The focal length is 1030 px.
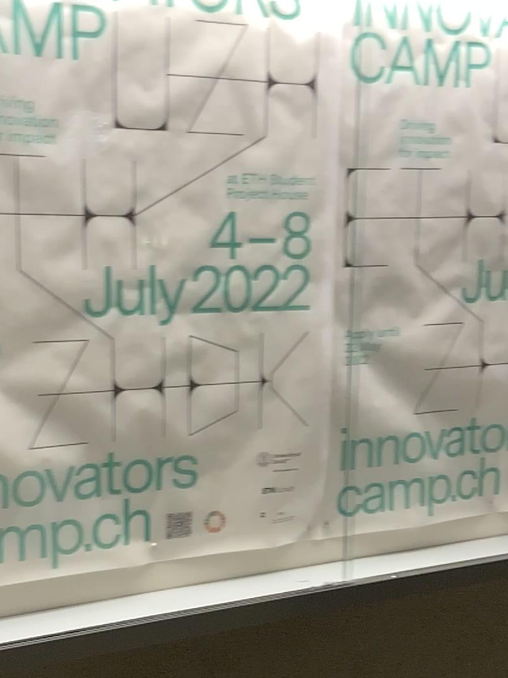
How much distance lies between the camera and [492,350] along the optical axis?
2415 millimetres

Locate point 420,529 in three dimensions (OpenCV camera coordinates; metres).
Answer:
(0.39, 0.44, 2.39)

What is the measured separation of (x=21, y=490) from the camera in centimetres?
193

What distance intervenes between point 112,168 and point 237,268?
0.33 metres

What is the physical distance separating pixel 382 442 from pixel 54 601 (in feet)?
2.64

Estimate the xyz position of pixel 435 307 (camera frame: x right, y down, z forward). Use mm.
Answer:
(404, -69, 2326)

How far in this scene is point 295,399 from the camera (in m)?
2.19

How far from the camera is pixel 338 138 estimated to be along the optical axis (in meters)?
2.16

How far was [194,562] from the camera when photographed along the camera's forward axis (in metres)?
2.13

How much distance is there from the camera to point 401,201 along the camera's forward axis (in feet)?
7.38

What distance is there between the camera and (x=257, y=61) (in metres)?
2.06

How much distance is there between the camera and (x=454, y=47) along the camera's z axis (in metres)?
2.26

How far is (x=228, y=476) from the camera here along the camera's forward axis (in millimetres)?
2137

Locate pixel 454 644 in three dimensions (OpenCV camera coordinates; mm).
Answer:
(496, 755, 2528)

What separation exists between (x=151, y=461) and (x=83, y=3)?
2.86 feet
